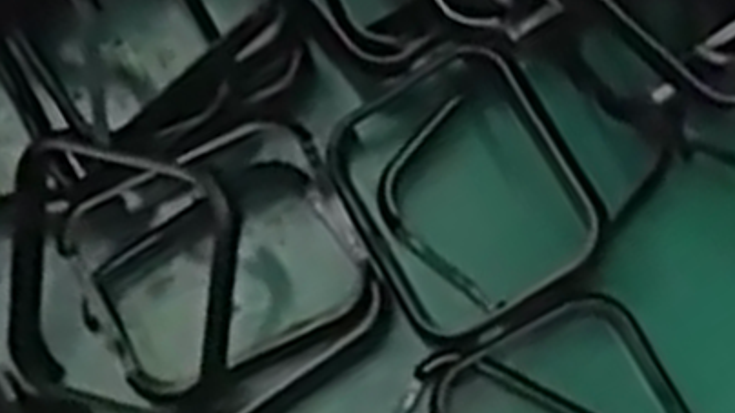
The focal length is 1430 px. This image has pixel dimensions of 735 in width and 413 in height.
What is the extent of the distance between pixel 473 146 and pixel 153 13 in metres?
0.065

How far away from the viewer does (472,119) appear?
251 mm

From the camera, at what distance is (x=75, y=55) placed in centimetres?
26.6

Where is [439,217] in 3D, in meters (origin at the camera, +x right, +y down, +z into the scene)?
(0.013, 0.002, 0.250)

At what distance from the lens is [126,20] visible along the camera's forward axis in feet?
0.878

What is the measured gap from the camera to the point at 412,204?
0.250 m

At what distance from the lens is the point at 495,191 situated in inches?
9.92

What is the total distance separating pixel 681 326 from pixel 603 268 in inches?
0.64

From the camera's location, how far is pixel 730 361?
0.764ft

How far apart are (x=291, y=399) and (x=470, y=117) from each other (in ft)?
0.191

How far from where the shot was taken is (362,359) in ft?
0.789

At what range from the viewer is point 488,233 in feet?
0.823

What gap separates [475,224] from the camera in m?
0.251

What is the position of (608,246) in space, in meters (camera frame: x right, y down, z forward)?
(0.040, 0.007, 0.234)

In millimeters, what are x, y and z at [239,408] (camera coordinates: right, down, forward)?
(-21, 33, 232)
